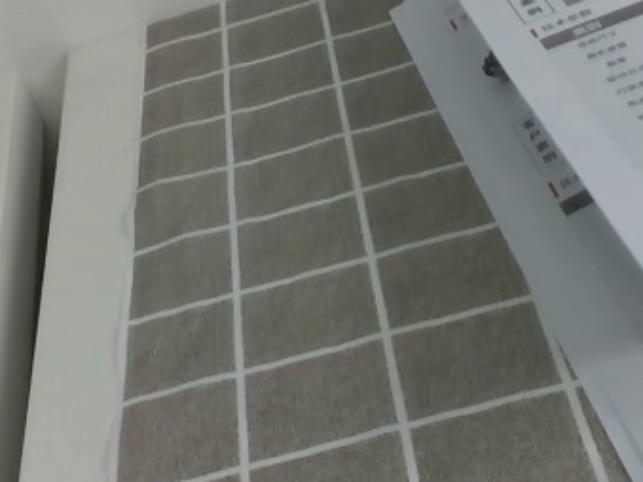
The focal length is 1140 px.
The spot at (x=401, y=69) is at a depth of 47 cm.
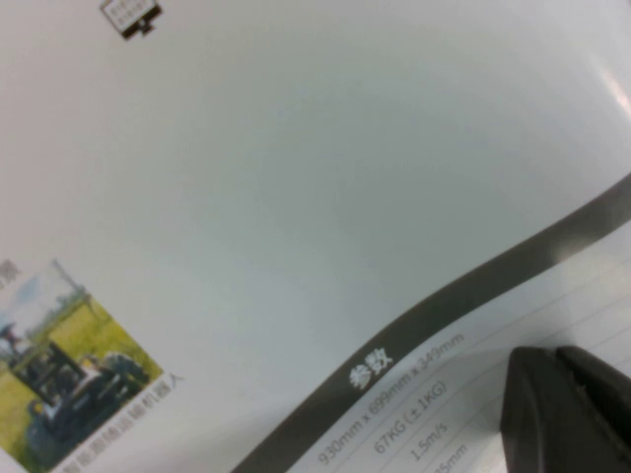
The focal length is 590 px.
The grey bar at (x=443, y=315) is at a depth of 12 cm.
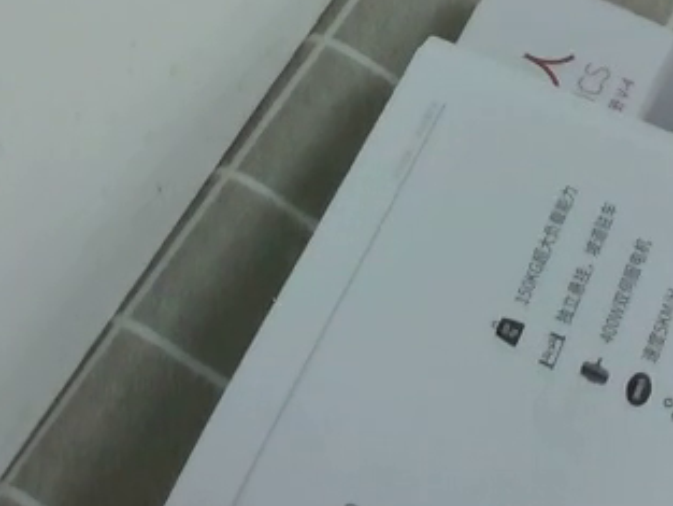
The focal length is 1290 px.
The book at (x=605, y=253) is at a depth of 35 cm.
